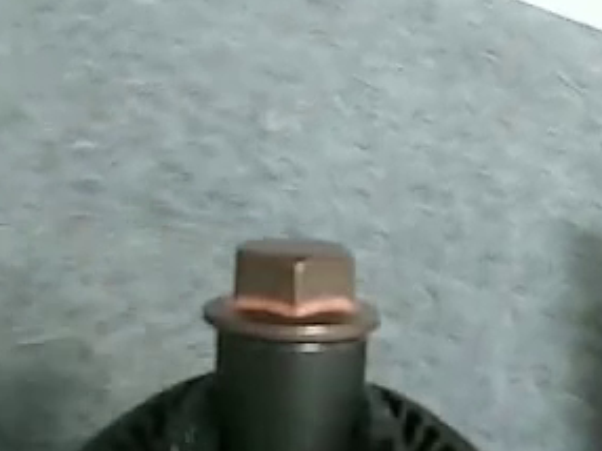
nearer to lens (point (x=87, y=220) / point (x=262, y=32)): Point (x=87, y=220).
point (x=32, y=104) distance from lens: 31.0 cm.
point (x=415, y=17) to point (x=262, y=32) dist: 7.5 cm.
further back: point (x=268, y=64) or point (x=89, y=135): Point (x=268, y=64).
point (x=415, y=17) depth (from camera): 40.8 cm.
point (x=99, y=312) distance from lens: 25.0 cm.
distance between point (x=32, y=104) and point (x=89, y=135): 2.3 cm.
